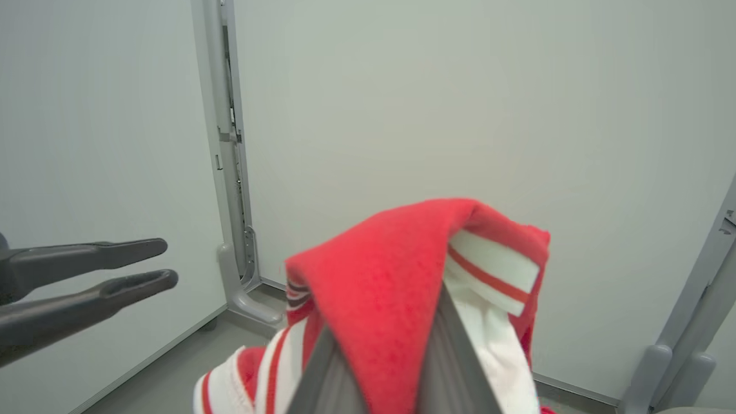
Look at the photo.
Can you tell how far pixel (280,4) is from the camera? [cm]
68.5 cm.
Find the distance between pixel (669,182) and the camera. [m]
0.473 m.
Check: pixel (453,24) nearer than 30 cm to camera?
Nope.
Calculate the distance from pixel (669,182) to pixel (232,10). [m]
0.938 m.
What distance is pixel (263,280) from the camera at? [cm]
99.8 cm.
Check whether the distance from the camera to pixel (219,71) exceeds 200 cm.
Nope.
